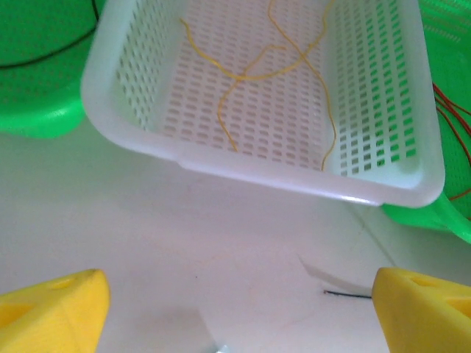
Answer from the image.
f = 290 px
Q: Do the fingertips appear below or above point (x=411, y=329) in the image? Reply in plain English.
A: The fingertips appear above point (x=411, y=329) in the image.
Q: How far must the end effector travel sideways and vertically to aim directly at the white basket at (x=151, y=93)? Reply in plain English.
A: Needs 8.0 cm left and 2.6 cm up to point at the white basket.
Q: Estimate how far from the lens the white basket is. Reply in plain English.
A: I'd say 26.1 cm.
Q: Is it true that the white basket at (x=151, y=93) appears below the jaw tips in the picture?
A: No.
